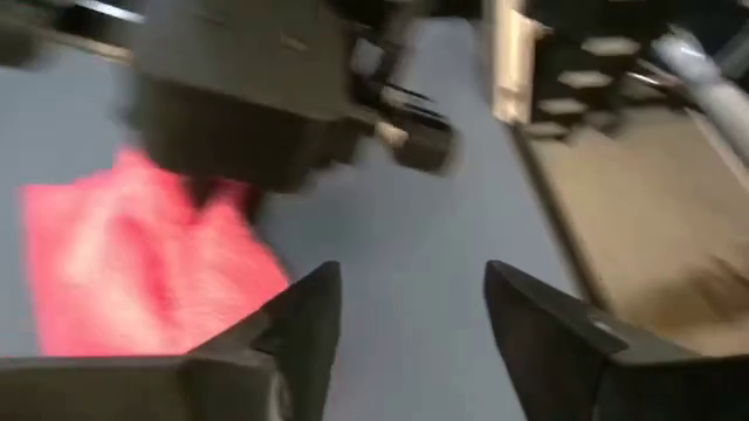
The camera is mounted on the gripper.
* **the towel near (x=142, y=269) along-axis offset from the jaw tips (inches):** 3.0
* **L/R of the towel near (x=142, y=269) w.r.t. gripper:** left
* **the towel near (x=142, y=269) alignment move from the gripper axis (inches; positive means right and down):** -5.2, 1.5
